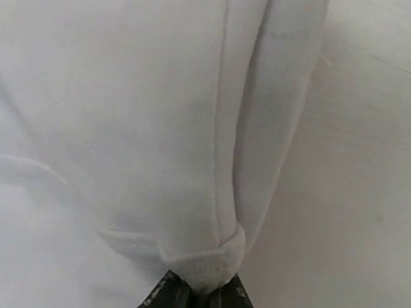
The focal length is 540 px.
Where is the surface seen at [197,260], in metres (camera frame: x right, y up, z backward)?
(-0.002, -0.027, -0.133)

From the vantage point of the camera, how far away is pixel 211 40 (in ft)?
0.57

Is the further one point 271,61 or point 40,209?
point 40,209

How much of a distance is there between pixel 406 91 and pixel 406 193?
0.121 feet

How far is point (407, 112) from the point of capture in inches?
7.11

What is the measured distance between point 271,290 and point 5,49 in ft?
0.43

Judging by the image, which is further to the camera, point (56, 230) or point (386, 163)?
point (56, 230)

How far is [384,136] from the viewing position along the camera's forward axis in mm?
184

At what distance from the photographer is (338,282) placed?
8.11 inches

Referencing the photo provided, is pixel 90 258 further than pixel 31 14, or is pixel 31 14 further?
pixel 90 258

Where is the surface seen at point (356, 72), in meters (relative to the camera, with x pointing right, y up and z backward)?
(0.050, 0.027, -0.179)

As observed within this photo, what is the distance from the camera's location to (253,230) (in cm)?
19.5

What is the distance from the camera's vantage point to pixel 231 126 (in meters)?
0.18

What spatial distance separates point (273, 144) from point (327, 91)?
26 mm

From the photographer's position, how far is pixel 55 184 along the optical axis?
0.701ft

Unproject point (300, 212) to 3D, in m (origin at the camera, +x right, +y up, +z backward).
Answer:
(0.035, -0.022, -0.199)

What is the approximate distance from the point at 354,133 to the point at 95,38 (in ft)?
0.30

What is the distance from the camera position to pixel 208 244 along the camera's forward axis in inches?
5.37

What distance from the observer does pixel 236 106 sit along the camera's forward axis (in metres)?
0.18

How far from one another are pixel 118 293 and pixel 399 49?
0.14 meters

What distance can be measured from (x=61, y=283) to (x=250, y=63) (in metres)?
0.12
